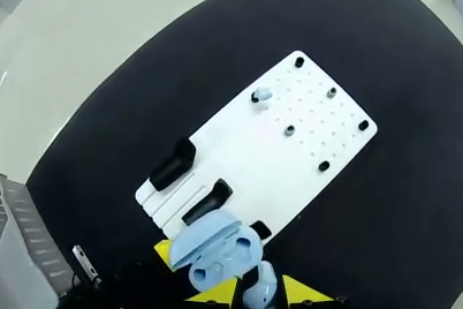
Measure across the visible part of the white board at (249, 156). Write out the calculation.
Physical span ≈ 15.8 cm
Opposite edges: (212, 118), (302, 210)
Span in the image = √((302 - 212)² + (210 - 118)²) = 129 px
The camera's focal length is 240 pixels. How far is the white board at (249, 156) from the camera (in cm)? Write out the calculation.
Depth = focal length × physical span / span in the image = 240 × 15.8 / 129 = 29.4 cm
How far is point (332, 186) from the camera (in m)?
0.293
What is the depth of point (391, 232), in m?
0.294
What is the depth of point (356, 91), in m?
0.304
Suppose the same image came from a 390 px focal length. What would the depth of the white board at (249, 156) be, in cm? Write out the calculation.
Depth = focal length × physical span / span in the image = 390 × 15.8 / 129 = 47.8 cm
